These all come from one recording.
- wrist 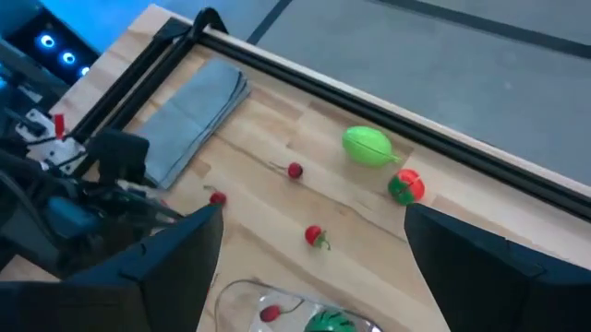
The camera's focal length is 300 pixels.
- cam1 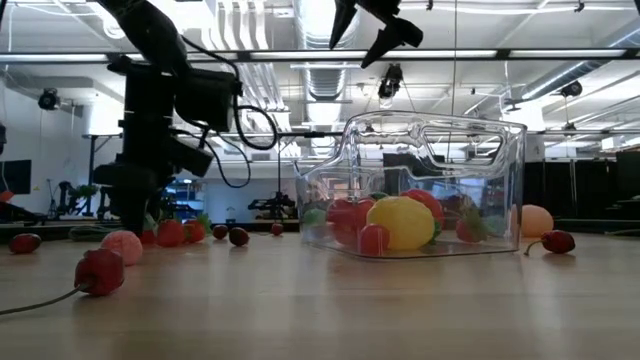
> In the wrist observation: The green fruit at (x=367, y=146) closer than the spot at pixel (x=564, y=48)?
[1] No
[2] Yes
2
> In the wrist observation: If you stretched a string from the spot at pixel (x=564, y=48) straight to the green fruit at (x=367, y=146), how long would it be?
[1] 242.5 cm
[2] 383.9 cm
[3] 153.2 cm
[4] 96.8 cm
3
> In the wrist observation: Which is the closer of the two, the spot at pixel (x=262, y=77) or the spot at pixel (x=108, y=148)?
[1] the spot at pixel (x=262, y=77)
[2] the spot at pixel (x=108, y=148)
2
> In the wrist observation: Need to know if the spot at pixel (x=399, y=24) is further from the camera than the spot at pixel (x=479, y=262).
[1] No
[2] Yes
2
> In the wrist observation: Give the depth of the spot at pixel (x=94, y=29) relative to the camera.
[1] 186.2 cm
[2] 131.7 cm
1
